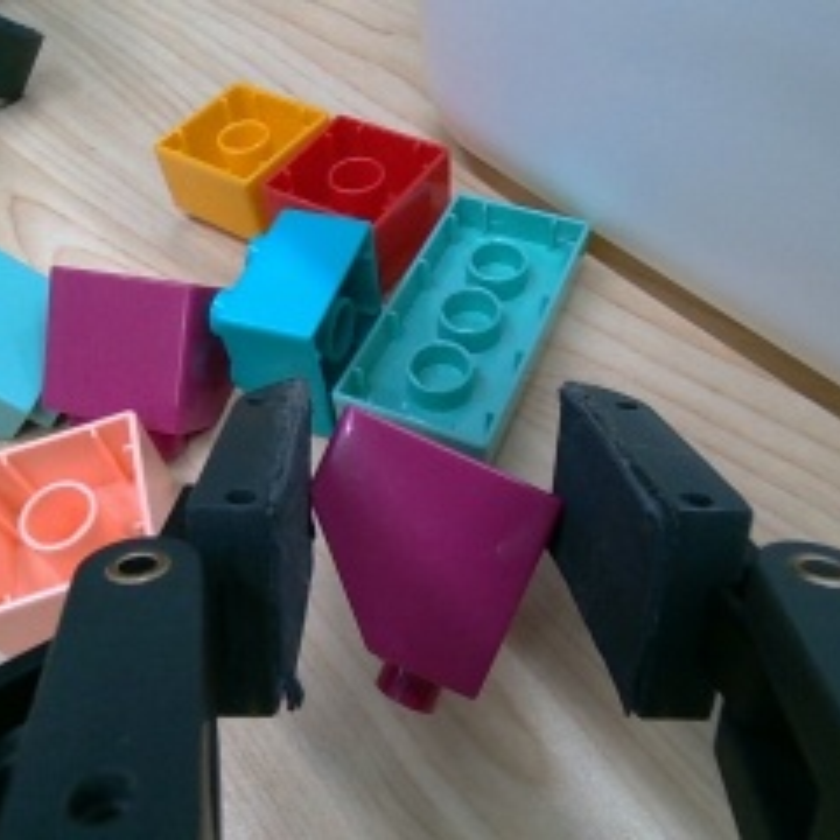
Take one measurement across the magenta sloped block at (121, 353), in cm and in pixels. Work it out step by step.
Real span ≈ 3.5 cm
Endpoints: (48, 344), (225, 367)
Span in pixels = sqrt((225 - 48)^2 + (367 - 344)^2) = 178 px
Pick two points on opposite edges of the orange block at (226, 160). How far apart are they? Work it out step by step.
Real span ≈ 3.7 cm
Endpoints: (195, 214), (266, 93)
Span in pixels = sqrt((266 - 195)^2 + (214 - 93)^2) = 140 px
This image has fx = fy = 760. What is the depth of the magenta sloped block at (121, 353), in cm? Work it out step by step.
Depth = focal length * real span / span in pixels = 760 * 3.5 / 178 = 14.9 cm
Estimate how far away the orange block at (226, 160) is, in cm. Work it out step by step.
Depth = focal length * real span / span in pixels = 760 * 3.7 / 140 = 20.1 cm
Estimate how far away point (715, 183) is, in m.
0.135
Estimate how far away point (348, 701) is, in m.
0.125
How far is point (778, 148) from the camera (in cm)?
12.0
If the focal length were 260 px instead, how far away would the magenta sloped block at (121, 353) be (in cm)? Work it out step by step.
Depth = focal length * real span / span in pixels = 260 * 3.5 / 178 = 5.1 cm
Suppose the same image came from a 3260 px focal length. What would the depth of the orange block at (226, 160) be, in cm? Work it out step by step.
Depth = focal length * real span / span in pixels = 3260 * 3.7 / 140 = 86.2 cm
